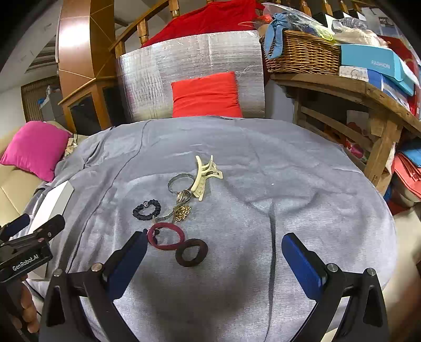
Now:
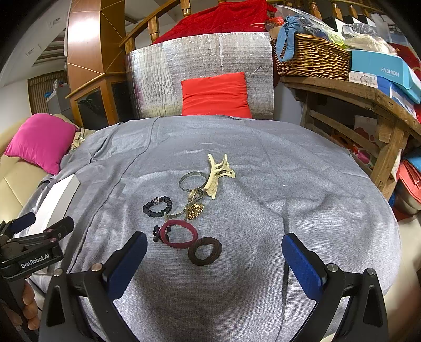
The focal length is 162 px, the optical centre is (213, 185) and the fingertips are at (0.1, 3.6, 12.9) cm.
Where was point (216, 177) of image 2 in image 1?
[204, 178]
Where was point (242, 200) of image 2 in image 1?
[228, 201]
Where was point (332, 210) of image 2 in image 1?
[322, 207]
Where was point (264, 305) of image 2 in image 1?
[250, 306]
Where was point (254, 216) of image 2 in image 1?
[240, 216]
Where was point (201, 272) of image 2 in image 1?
[188, 274]
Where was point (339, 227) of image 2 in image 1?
[329, 225]
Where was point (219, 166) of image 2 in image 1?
[206, 167]
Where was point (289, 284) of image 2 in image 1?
[275, 285]
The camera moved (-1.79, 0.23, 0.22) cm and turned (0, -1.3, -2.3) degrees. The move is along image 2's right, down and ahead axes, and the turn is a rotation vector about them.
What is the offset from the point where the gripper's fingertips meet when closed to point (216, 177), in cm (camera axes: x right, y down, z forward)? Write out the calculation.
In image 1: (204, 178)
Lens distortion: small
Corrected for the turn = (204, 178) rotated by (0, 1.3, 2.3) degrees = (208, 178)
Shift in x = 208 - 216 = -8 px, too small to triangulate
Depth by eye ≈ 32.3 cm
Right of the camera = (x - centre x) * depth / focal length = (216 - 213) * 32.3 / 162 = 0.6 cm
Down from the camera = (y - centre y) * depth / focal length = (177 - 185) * 32.3 / 162 = -1.6 cm
Offset = (right, down, depth) - fingertips = (0.6, -1.6, 32.3) - (0.1, 3.6, 12.9) = (0.5, -5.2, 19.4) cm
Between the fingers? no
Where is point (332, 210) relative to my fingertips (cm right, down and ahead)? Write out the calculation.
In image 1: (322, 207)
Lens distortion: too large to triangulate
Depth by eye ≈ 22.3 cm
Right of the camera ≈ 20.7 cm
Down from the camera ≈ 4.4 cm
Offset = (right, down, depth) - fingertips = (20.7, 4.4, 22.3) - (0.1, 3.6, 12.9) = (20.6, 0.8, 9.4) cm
Between the fingers? no
